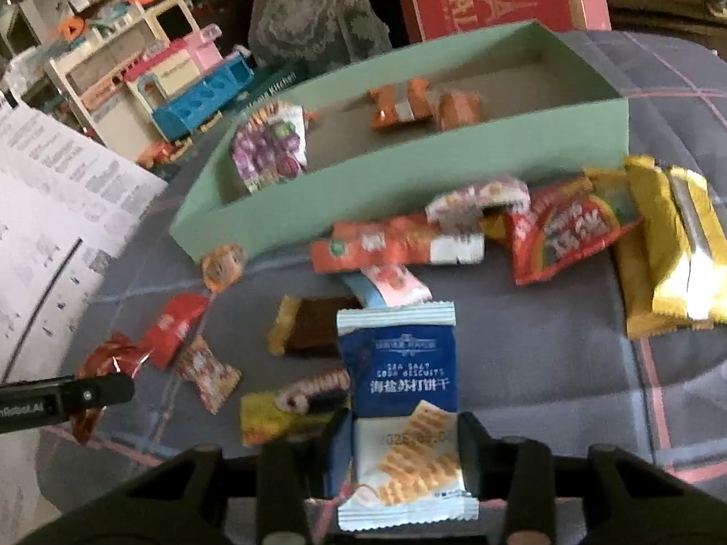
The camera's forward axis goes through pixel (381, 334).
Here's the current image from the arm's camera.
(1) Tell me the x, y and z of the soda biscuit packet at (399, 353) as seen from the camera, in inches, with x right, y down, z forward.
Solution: [-0.1, 0.5, 6.2]
